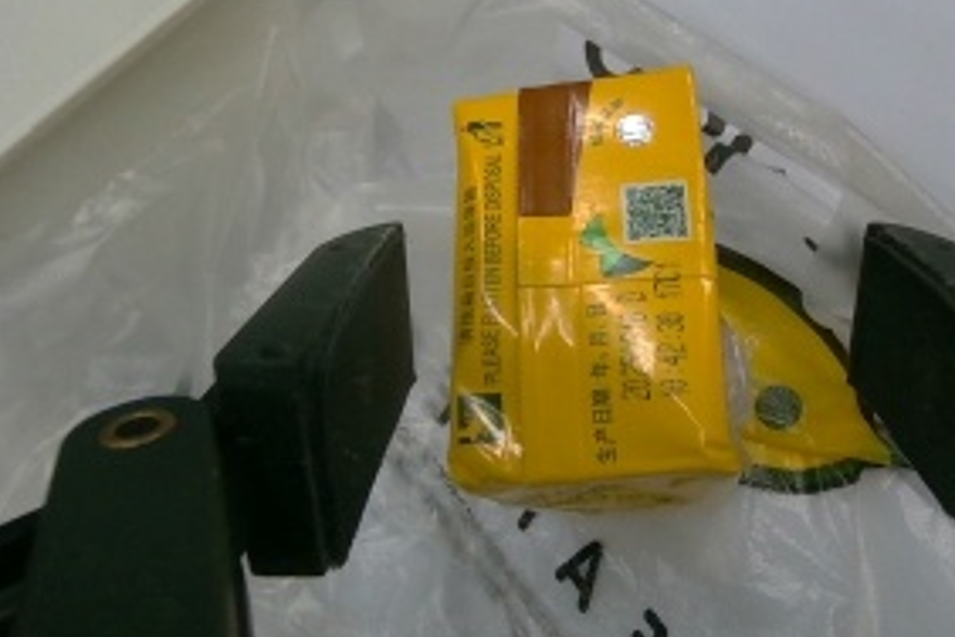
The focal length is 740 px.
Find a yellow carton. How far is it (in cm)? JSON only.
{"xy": [590, 394], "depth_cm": 8.5}
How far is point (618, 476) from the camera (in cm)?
9.5
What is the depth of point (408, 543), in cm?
19.6
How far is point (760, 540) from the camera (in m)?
0.188
